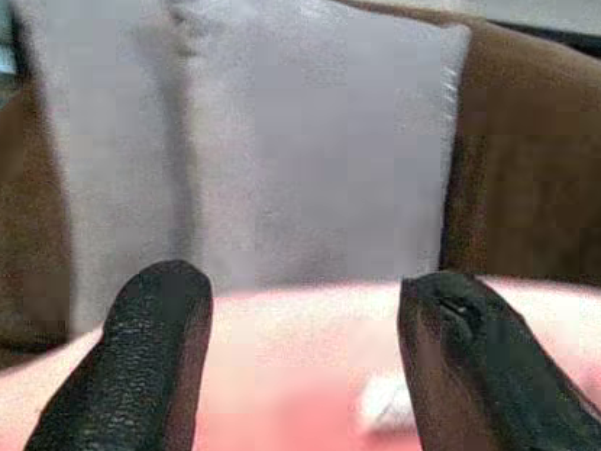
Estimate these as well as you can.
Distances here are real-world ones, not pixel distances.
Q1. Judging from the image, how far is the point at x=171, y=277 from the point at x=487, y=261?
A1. About 24.2 in apart.

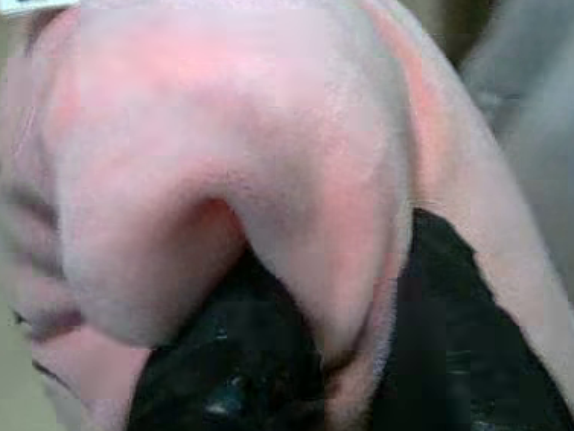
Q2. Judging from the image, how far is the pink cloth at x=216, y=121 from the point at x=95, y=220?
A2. About 0.6 in apart.

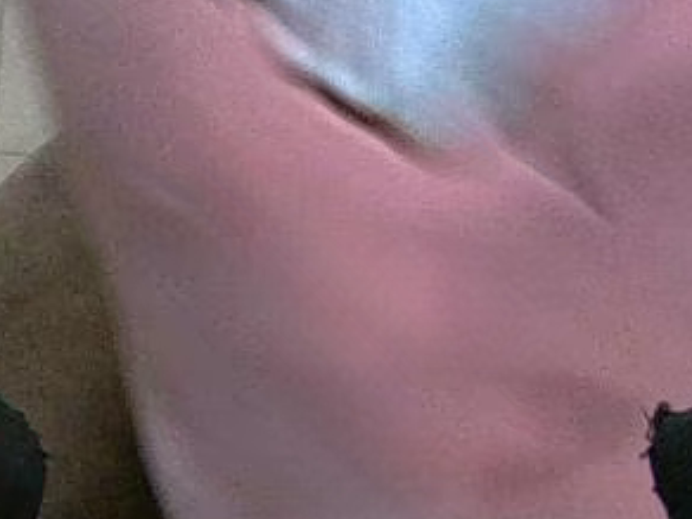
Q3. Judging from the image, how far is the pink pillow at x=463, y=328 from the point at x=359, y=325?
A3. About 0.6 in apart.

